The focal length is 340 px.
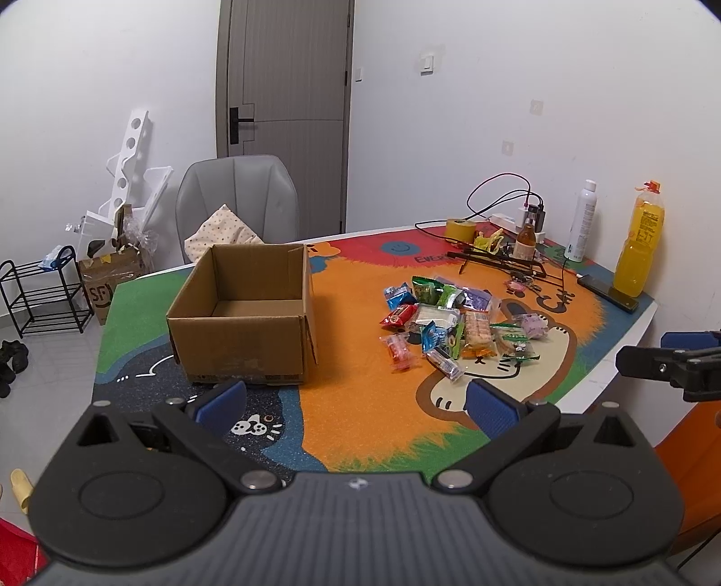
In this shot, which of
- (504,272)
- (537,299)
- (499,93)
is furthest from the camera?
(499,93)

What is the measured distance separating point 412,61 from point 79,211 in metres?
2.11

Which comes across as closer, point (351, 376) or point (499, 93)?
point (351, 376)

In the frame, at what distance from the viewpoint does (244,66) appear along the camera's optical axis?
161.3 cm

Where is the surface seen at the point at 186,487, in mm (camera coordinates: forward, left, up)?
(52, 33, -36)

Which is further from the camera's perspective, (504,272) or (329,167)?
(329,167)

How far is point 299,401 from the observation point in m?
0.38

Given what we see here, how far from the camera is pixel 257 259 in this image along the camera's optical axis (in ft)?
1.69

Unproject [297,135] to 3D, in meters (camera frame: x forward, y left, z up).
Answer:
(2.013, 0.391, 1.097)

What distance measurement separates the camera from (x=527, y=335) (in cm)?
48.6

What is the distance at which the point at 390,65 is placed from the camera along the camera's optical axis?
153.8 centimetres

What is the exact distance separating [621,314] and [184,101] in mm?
2257

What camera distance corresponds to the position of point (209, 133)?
5.734 feet

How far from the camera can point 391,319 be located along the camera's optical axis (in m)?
0.51

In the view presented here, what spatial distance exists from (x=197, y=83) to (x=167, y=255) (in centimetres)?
112.8

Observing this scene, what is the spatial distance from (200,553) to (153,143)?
2200 mm

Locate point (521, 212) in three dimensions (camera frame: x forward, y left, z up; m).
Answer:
(0.929, -0.509, 0.278)

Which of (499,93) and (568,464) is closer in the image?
(568,464)

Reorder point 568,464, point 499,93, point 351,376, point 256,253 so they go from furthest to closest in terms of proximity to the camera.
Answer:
point 499,93 → point 256,253 → point 351,376 → point 568,464

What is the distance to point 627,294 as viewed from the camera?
65.6 cm

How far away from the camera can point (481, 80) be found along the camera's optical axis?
1.06 meters

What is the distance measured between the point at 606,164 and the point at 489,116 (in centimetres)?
52.4

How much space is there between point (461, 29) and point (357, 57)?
1.00m
